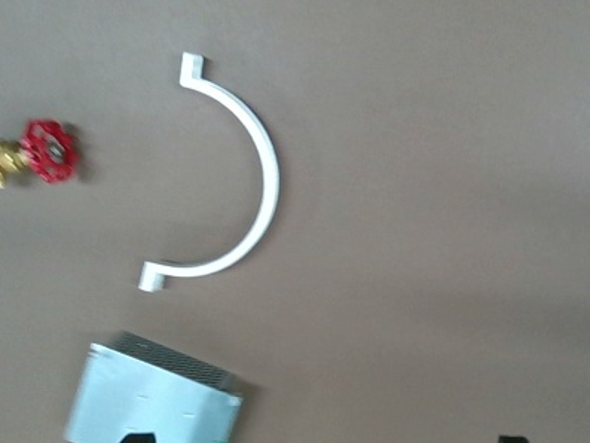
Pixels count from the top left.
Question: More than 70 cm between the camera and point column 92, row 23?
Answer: no

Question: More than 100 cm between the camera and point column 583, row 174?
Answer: no

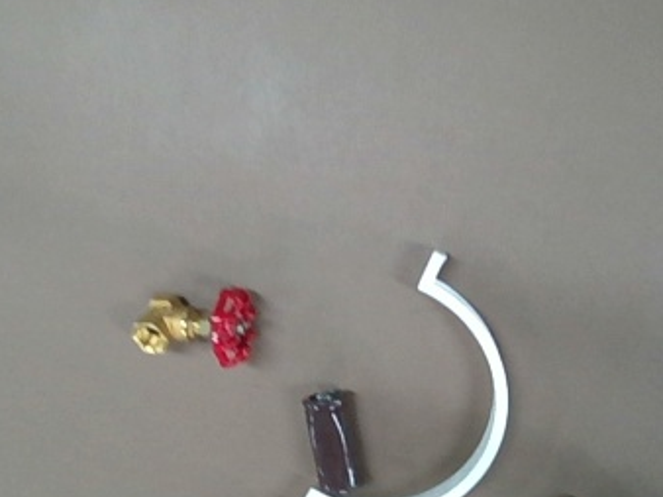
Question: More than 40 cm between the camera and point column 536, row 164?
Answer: yes

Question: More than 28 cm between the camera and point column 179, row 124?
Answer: yes

